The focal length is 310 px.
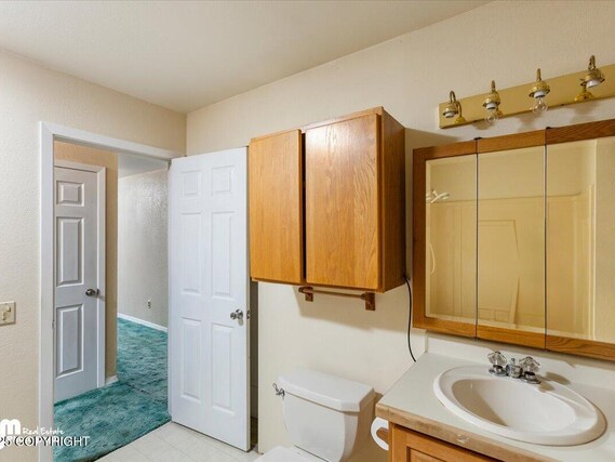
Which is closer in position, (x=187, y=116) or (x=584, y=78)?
(x=584, y=78)

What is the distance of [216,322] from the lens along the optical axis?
7.11ft

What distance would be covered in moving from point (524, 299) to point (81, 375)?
11.1 ft

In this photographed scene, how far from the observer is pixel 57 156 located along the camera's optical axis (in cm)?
270

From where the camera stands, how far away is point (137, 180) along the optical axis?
15.9 feet

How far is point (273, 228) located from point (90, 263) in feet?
7.16

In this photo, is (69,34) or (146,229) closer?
(69,34)

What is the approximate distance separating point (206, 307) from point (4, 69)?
1.73 metres

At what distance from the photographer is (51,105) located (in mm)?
1879

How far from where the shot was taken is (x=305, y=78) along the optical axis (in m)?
1.90

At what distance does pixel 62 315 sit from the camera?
269cm

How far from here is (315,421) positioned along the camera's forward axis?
4.95 feet

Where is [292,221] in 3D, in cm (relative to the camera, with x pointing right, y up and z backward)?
(-7, 5, -153)

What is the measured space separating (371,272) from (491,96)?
860mm

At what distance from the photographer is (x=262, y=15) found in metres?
1.43

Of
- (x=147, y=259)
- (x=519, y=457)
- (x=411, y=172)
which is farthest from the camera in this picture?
(x=147, y=259)

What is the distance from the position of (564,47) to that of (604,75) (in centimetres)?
19

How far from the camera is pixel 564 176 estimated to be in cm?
116

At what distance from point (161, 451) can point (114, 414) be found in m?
0.69

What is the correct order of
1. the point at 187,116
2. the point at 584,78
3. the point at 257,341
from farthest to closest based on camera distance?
the point at 187,116, the point at 257,341, the point at 584,78

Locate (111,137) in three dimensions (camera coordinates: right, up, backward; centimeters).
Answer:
(-130, 62, -213)

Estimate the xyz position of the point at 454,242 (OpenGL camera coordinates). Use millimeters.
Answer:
(665, -54, -1392)

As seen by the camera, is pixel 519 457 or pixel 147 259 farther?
pixel 147 259
